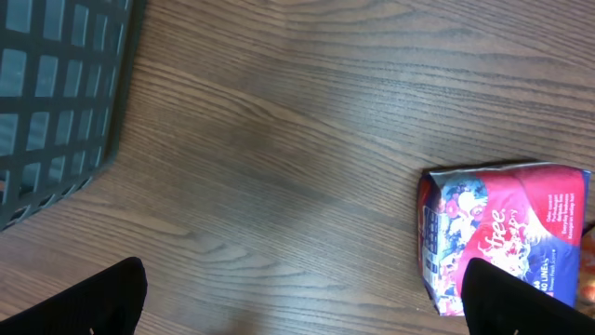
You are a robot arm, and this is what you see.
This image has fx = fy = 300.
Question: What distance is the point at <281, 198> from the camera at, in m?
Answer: 0.320 m

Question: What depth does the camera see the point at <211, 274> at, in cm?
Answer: 34.5 cm

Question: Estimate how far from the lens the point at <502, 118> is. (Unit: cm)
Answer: 28.7 cm

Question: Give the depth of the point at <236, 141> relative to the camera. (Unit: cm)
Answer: 31.1 cm

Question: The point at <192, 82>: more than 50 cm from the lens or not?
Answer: no

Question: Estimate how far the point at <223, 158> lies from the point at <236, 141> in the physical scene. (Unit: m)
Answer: 0.023 m

